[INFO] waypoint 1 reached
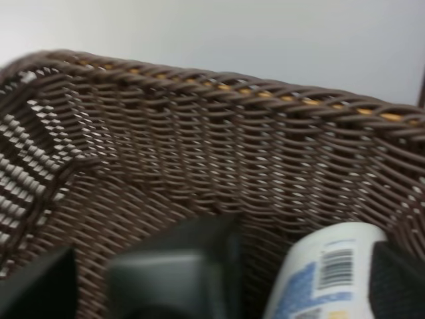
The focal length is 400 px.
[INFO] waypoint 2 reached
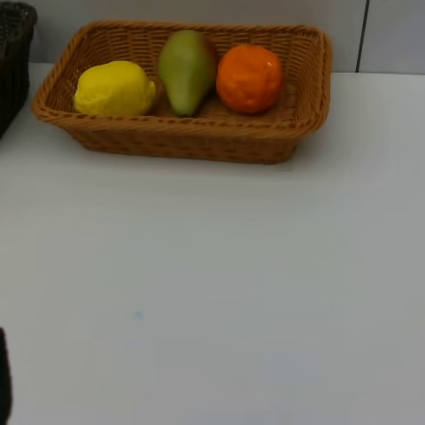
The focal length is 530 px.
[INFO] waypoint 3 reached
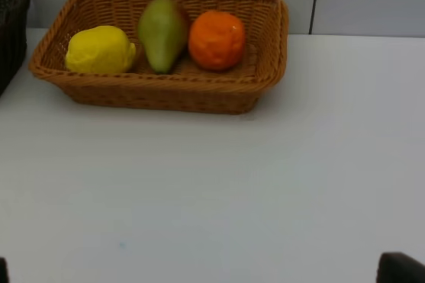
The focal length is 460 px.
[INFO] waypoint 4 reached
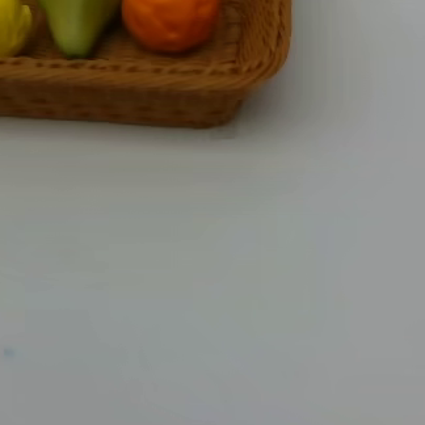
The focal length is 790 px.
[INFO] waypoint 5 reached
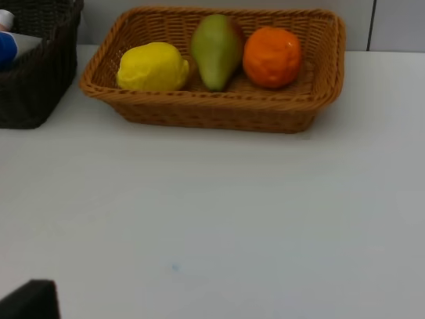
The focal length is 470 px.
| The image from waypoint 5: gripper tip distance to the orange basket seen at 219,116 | 17.4 in. |
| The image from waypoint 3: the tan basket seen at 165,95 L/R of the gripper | Left. |
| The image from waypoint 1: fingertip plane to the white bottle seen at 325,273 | 1.5 in. |
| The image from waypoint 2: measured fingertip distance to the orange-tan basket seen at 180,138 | 17.1 in. |
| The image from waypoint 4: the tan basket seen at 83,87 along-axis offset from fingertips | 16.6 in. |
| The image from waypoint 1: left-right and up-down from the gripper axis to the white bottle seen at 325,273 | 1.7 in right, 1.3 in down. |
